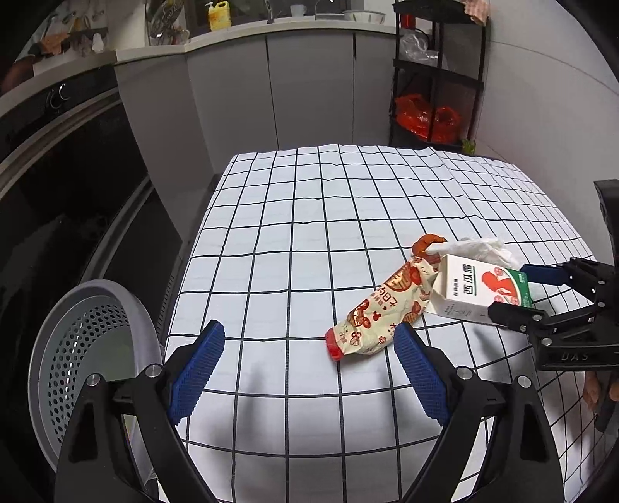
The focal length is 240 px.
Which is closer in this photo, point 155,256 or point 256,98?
point 155,256

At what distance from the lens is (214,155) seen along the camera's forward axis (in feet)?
3.35

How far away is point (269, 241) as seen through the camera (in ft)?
0.84

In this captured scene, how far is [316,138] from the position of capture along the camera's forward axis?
3.309 ft

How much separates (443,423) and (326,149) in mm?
429

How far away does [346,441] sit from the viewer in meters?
0.13

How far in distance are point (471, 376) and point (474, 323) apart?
0.476ft

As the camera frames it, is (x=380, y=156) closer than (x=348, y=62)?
Yes

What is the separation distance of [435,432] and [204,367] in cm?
16.3

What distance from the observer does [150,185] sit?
0.56m

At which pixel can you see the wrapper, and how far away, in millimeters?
[381, 309], 161 millimeters

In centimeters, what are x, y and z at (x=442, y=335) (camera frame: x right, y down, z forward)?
(11.4, 6.6, 17.3)

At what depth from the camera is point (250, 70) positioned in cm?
73.0

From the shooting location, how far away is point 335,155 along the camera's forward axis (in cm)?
38.3

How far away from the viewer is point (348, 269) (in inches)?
8.89

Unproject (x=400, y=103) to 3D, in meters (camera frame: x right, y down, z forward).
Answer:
(0.353, -0.611, 0.731)

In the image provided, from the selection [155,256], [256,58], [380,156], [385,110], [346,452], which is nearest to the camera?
[346,452]

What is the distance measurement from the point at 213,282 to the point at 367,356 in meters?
0.16
